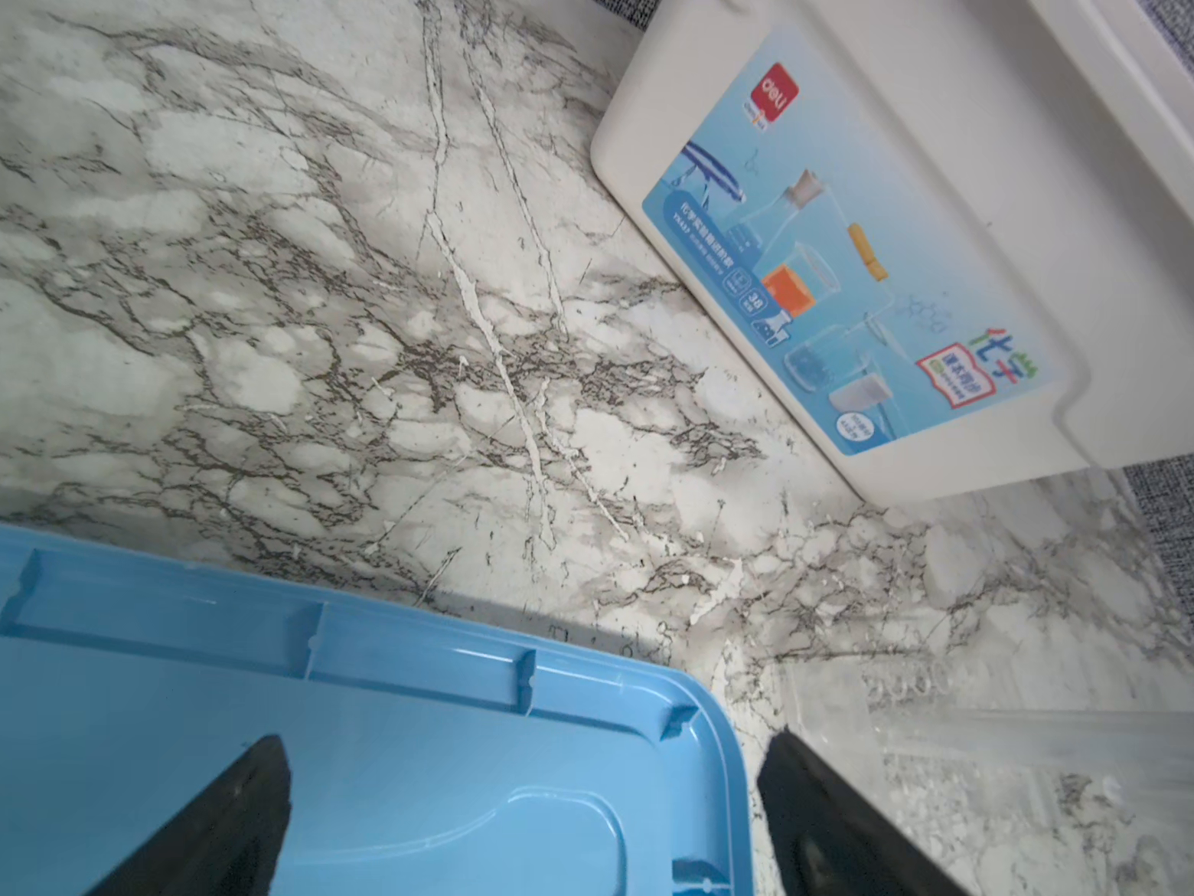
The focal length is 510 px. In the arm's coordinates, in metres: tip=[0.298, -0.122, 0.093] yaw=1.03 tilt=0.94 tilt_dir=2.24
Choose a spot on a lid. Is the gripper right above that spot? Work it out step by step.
Lid: pixel (20, 687)
Going straight down, the gripper lands at: (405, 741)
Offset right in the picture ≈ -0.099 m
Offset up in the picture ≈ 0.015 m
Picture right, in the arm's axes = (cos(yaw), sin(yaw)) = (cos(1.03), sin(1.03)) = (0.515, 0.857)
Picture up, in the arm's axes = (-sin(yaw), cos(yaw)) = (-0.857, 0.515)
Move = offset right × picture right + offset up × picture up = -0.099 × (0.515, 0.857) + 0.015 × (-0.857, 0.515) = (-0.064, -0.077) m
New position = tip + move = (0.298, -0.122) + (-0.064, -0.077) = (0.234, -0.199) m
Distance to move = √((-0.064)² + (-0.077)²) = 0.100 m
Lined up (within 0.02 m)? 0.100 ≥ 0.02, so no
